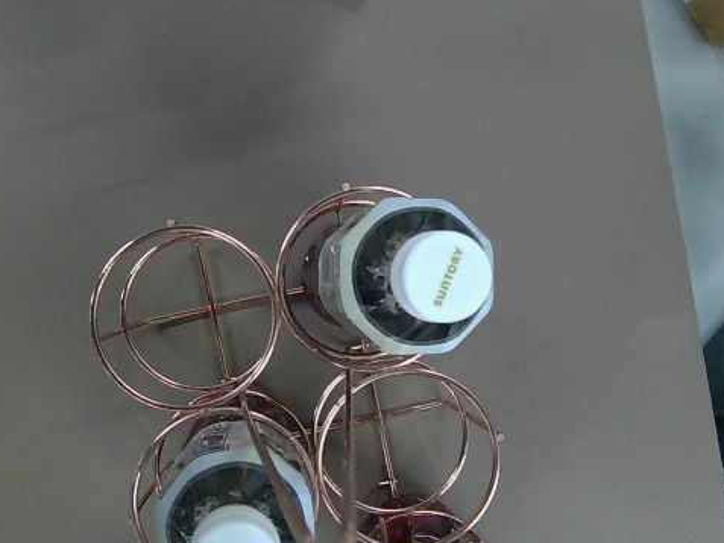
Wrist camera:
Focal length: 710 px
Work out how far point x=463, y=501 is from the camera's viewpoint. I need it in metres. 0.456m
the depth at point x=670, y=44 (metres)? 0.534m
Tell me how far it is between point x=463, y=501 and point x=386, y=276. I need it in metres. 0.246m
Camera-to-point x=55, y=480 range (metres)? 0.437m
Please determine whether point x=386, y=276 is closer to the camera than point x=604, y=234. yep
